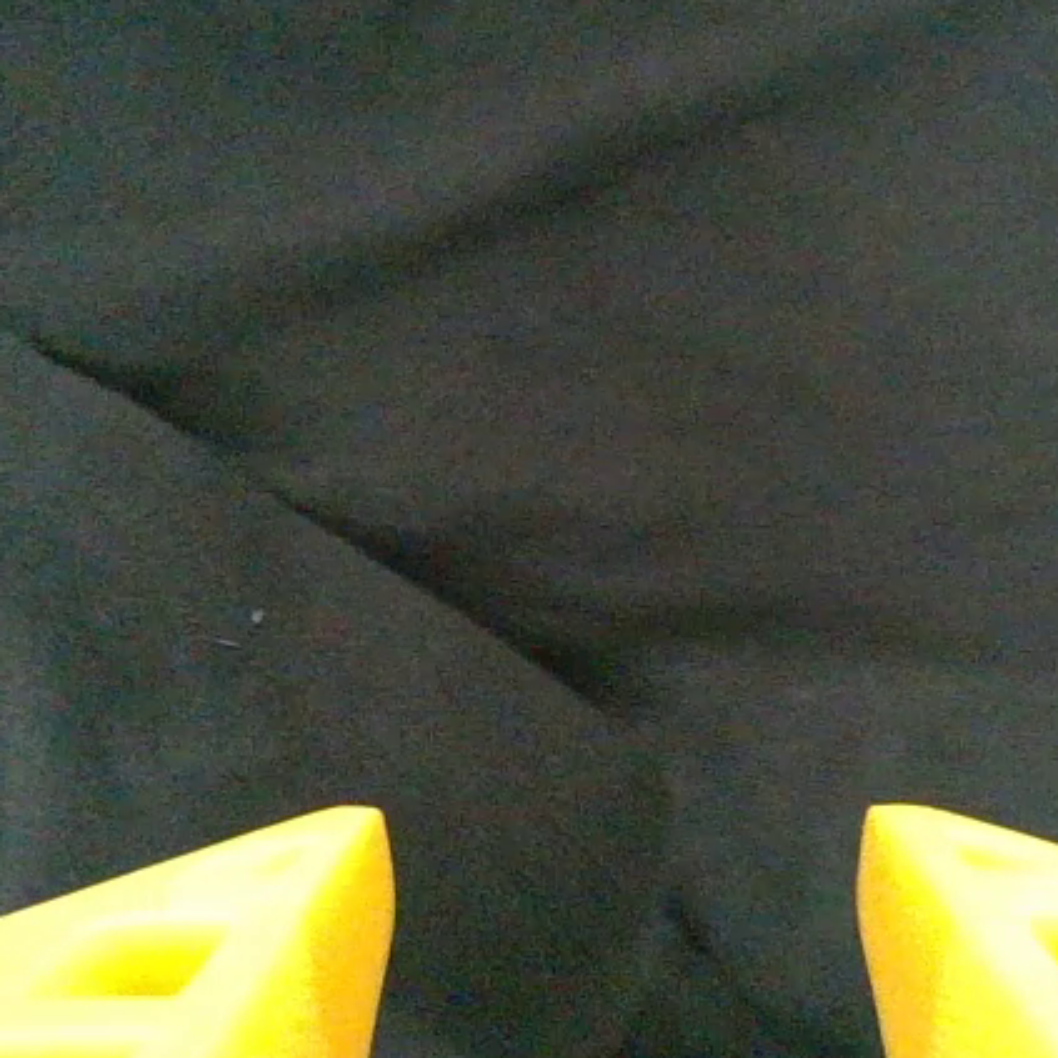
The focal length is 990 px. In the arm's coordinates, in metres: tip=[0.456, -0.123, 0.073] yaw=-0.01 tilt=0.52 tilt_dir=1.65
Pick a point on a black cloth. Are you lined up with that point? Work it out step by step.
Black cloth: at (749, 361)
Where the gripper would land: (640, 758)
Gap right in the picture ≈ 0.016 m
Gap up in the picture ≈ 0.056 m
Picture right, in the arm's axes = (cos(yaw), sin(yaw)) = (cos(-0.01), sin(-0.01)) = (1.000, -0.010)
Picture up, in the arm's axes = (-sin(yaw), cos(yaw)) = (0.010, 1.000)
Move = gap right * picture right + gap up * picture up = 0.016 * (1.000, -0.010) + 0.056 * (0.010, 1.000) = (0.017, 0.056) m
New position = tip + move = (0.456, -0.123) + (0.017, 0.056) = (0.473, -0.067) m
Length of the move = sqrt(0.017^2 + 0.056^2) = 0.059 m
Lined up (within 0.02 m)? 0.059 >= 0.02, so no
